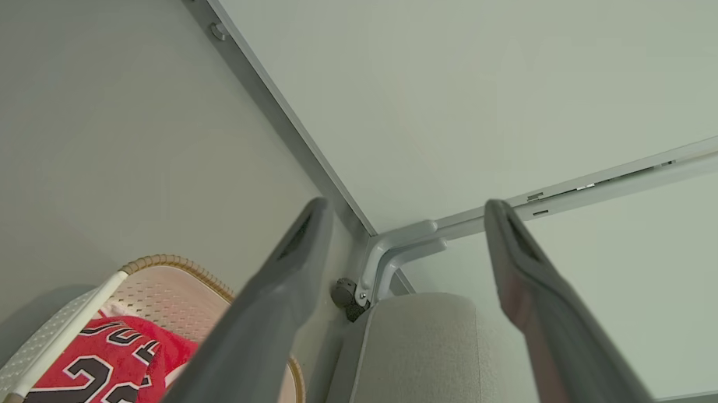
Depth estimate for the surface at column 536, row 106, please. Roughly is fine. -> about 71 centimetres
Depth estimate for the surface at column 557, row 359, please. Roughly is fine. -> about 6 centimetres
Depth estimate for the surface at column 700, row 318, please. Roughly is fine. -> about 96 centimetres
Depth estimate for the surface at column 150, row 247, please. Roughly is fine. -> about 57 centimetres
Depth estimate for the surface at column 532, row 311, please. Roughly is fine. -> about 7 centimetres
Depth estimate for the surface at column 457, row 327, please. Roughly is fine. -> about 68 centimetres
